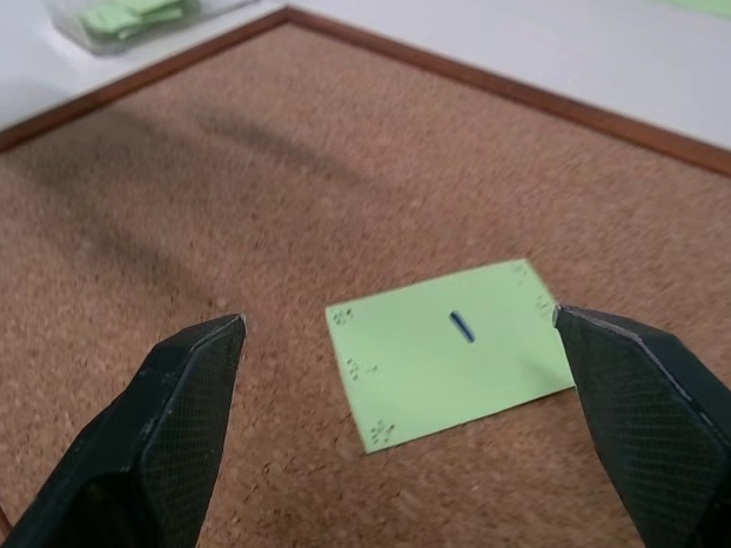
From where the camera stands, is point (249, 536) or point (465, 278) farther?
point (465, 278)

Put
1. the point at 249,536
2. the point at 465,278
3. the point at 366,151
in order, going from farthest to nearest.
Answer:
the point at 366,151 → the point at 465,278 → the point at 249,536

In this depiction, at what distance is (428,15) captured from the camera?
0.335 metres

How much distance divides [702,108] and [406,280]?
0.209m

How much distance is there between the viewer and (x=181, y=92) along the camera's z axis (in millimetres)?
257

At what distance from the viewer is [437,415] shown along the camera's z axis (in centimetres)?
13.0

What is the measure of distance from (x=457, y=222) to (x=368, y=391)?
0.079 m

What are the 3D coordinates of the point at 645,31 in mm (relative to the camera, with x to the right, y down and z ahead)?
(190, -164, 314)

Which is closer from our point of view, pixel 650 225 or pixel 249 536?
pixel 249 536

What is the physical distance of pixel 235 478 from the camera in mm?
120

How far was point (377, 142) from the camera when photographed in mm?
218

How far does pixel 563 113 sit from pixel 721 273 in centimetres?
10.7

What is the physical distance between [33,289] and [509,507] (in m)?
0.172

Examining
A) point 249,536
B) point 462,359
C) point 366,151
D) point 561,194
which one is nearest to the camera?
point 249,536

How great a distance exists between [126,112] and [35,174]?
0.192 feet

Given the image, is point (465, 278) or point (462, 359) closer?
point (462, 359)

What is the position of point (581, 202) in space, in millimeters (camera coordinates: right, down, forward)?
(87, -29, 188)

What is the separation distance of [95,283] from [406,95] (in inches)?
6.90

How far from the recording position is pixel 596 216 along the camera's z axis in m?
0.183

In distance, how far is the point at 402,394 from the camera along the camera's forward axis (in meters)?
0.134

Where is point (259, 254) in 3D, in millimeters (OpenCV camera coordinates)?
(-40, -7, 173)

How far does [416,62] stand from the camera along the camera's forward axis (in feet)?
0.885

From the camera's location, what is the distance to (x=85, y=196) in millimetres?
197
